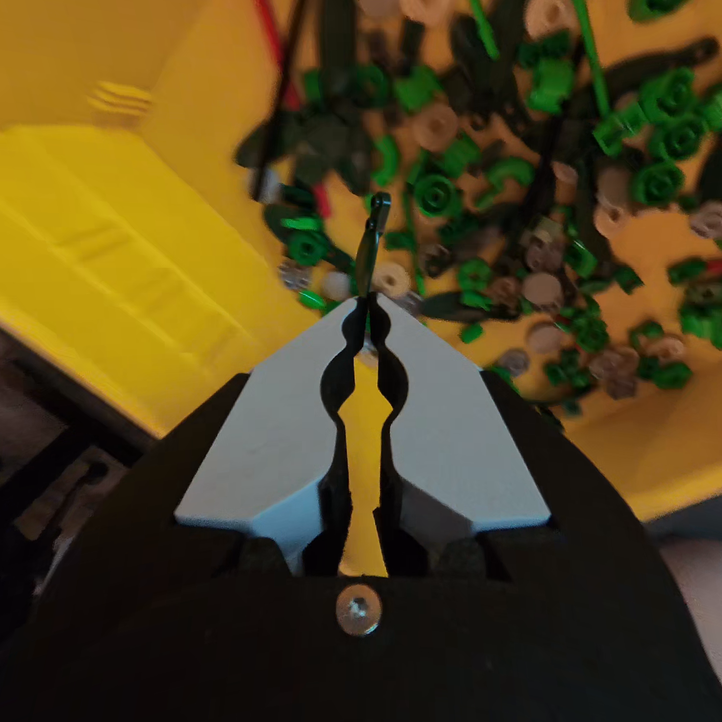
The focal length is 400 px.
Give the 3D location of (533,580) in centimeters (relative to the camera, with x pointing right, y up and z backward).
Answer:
(2.5, -3.1, -5.8)

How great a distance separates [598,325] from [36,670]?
0.682 feet

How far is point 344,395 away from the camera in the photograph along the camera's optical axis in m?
0.11

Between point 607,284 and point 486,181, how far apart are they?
70 millimetres

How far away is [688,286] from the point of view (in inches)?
6.75

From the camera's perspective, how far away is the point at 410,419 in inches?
3.29

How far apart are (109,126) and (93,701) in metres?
0.19

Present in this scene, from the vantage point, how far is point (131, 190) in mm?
149

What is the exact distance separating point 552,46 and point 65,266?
174mm

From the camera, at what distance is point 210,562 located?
6.2 cm

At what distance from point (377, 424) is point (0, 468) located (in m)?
1.79

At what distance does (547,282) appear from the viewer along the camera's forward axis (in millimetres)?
168

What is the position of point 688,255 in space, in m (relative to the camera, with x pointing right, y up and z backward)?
(0.143, 0.046, -0.165)

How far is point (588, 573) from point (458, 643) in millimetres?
24

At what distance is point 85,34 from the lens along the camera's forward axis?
0.12 meters

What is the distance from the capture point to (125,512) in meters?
0.07

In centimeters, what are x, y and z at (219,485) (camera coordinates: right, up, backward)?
(-2.5, -2.2, -7.2)

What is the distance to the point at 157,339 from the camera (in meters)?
0.13
